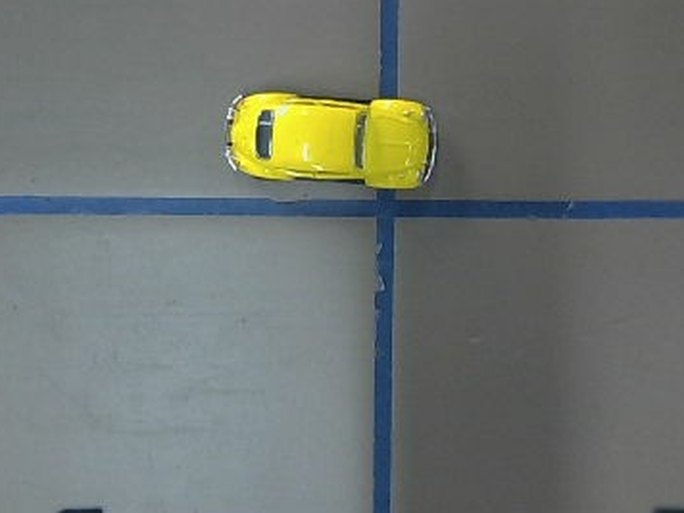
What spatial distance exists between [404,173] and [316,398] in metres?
0.143

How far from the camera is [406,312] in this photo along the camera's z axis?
500 mm

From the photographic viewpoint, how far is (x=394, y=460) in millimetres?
516

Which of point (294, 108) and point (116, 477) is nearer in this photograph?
point (294, 108)

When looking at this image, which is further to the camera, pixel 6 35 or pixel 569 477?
pixel 569 477

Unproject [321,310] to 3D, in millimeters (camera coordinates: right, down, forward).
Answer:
(-11, 30, 499)

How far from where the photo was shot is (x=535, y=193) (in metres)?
0.489

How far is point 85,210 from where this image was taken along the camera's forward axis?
0.486m

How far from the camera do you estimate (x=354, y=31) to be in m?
0.472

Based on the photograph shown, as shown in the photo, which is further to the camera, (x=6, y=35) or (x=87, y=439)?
(x=87, y=439)

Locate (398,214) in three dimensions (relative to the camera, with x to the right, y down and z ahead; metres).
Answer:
(0.031, -0.023, 0.490)

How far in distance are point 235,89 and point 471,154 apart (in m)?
0.133

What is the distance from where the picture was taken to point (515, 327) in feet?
1.649

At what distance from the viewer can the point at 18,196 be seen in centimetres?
48.4

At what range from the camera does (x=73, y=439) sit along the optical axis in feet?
1.674

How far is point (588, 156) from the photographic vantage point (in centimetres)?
48.6

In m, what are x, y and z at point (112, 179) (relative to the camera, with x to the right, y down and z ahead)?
(-0.126, -0.042, 0.484)

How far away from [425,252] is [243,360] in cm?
11.9

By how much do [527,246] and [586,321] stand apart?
54mm

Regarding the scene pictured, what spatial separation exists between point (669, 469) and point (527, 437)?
3.25 inches

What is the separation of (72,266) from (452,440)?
236 millimetres
